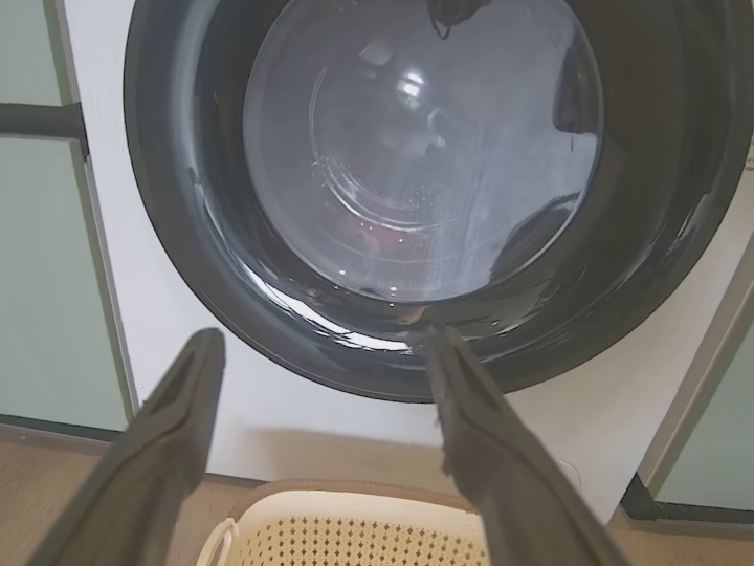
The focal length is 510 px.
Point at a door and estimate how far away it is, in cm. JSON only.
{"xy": [444, 129], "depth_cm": 43.8}
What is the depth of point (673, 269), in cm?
40.2
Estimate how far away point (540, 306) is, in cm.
44.9
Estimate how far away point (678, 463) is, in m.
0.570
